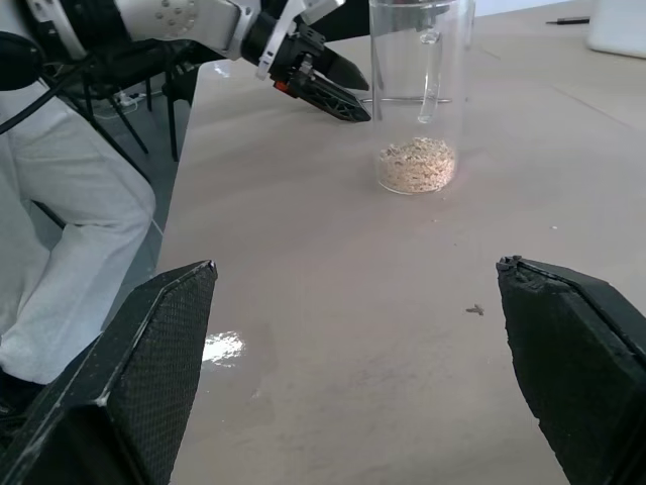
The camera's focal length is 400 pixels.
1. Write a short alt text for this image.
A robot gripper reaches toward a clear container of beige flakes on a pale table, seen from between two dark gripper fingers.
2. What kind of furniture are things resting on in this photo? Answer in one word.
Table
3. What depth would a depth sensor at the camera report for the point at (x=329, y=68)?
about 39.5cm
4. What's the distance from my viewpoint to the point at (x=422, y=96)?
about 24.7cm
5. Quick sanity check: the point at (x=381, y=420) more than 10cm out from the camera? Answer yes or no.
yes
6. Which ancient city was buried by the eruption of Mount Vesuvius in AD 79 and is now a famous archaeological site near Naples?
The city was Pompeii.
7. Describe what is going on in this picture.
Two dark gripper fingers frame a pale, glossy tabletop from the bottom corners. Near the top, another robot arm with a black gripper reaches toward a clear container holding a layer of small beige flakes or grains. On the left, part of a person in light-coloured trousers can be seen beside the table.
